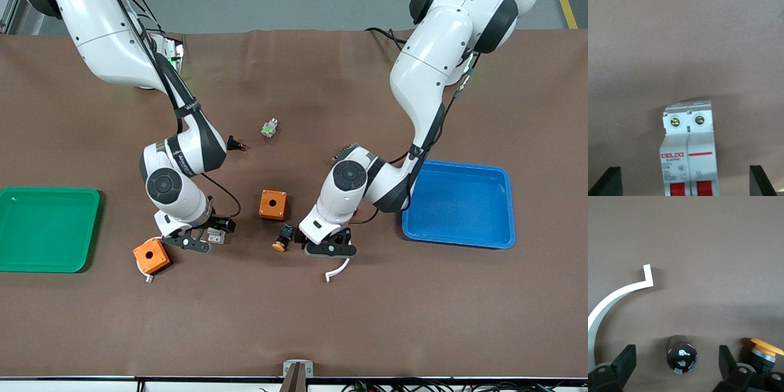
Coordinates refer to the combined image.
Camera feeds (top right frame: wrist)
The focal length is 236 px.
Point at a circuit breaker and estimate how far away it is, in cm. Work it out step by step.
Pixel: (689, 161)
Edges: (660, 160), (716, 155)
Size in the image = √((716 − 660)² + (160 − 155)²) = 56 px
True size ≈ 3.7 cm
Distance = focal length × true size ÷ size in the image = 236 × 3.7 ÷ 56 = 15.6 cm
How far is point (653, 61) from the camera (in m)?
0.207
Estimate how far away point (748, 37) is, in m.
0.200
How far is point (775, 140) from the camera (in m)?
0.215
